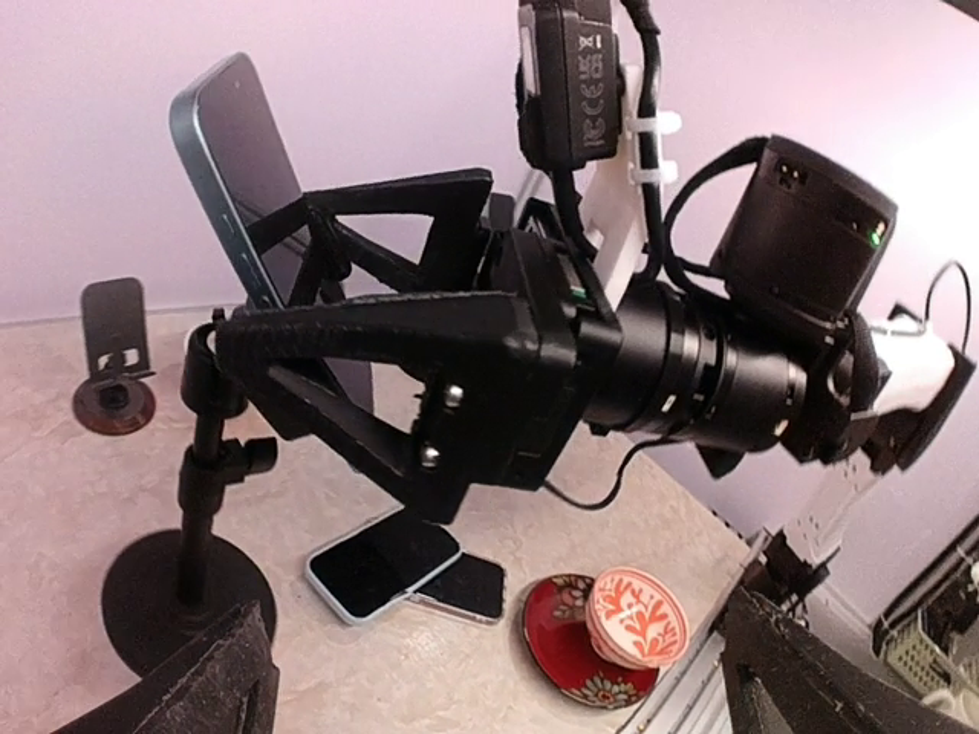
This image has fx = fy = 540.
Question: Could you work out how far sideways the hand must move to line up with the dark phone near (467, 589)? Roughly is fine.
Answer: Left by 2 cm.

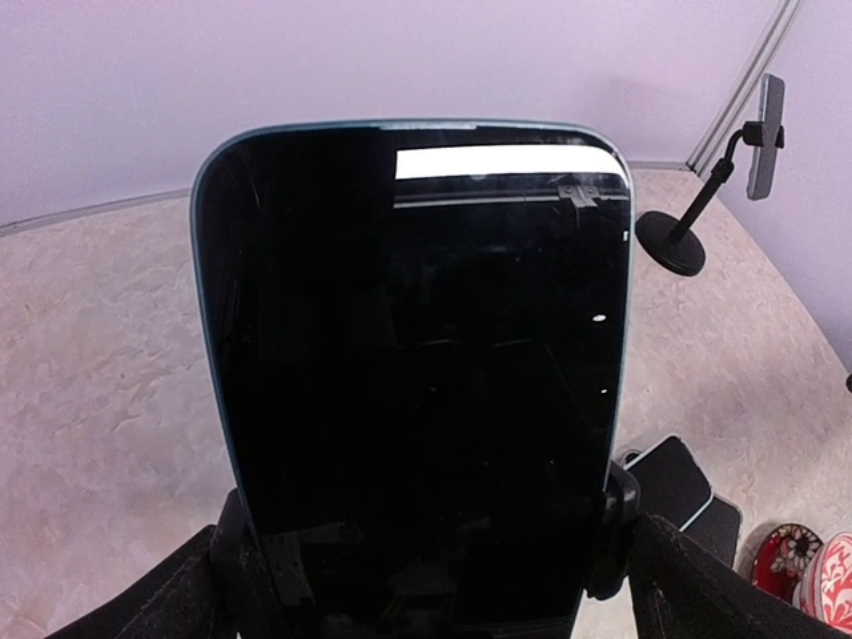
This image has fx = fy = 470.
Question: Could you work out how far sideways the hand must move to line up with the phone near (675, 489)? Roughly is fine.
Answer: Right by 21 cm.

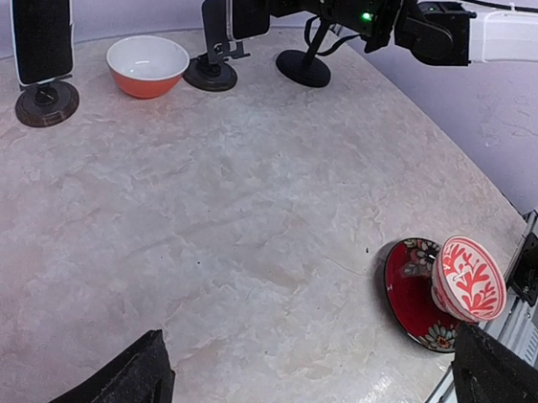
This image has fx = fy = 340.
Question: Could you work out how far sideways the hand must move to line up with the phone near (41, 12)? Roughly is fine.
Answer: Left by 29 cm.

